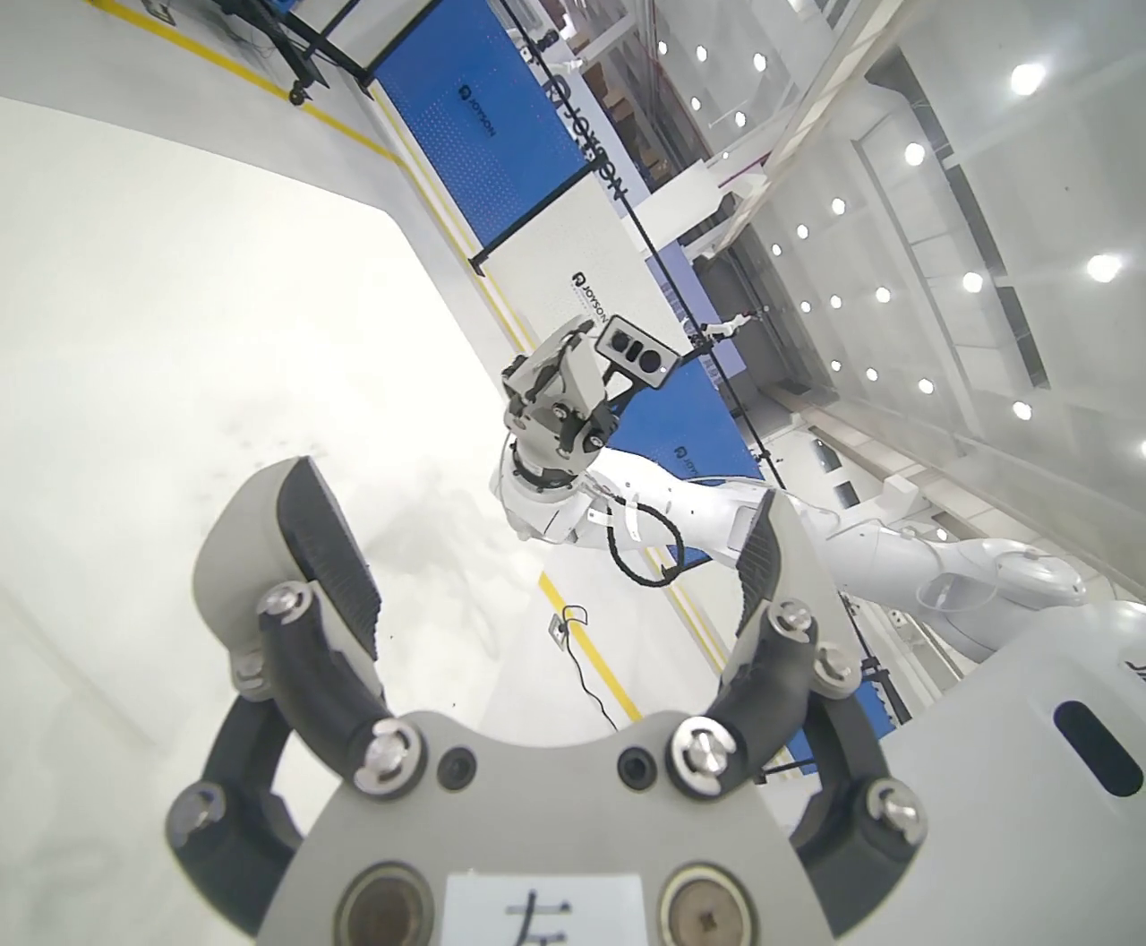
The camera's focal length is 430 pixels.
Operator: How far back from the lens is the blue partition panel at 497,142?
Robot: 2.573 m.
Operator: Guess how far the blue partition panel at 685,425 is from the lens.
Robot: 2.986 m.
